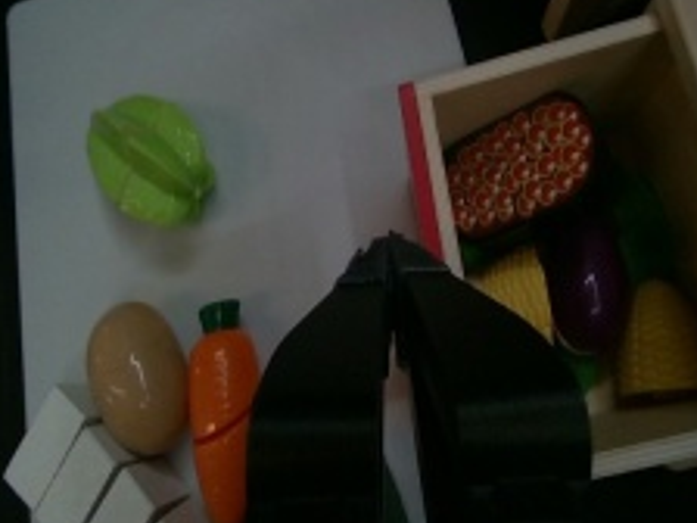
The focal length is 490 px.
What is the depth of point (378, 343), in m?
0.088
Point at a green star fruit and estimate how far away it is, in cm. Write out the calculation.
Location: (150, 157)
Edge pixels: (101, 188), (201, 138)
Apparent span = sqrt((201 - 101)^2 + (188 - 138)^2) = 112 px
Real span: about 5.5 cm
Depth = focal length * real span / apparent span = 490 * 5.5 / 112 = 24.1 cm
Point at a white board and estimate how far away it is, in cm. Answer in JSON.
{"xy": [244, 23], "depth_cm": 30.4}
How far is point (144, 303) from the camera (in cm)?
26.7
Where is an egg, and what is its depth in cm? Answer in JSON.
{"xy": [132, 375], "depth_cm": 22.7}
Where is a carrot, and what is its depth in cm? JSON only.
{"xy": [225, 415], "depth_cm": 22.7}
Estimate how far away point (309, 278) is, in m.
0.263
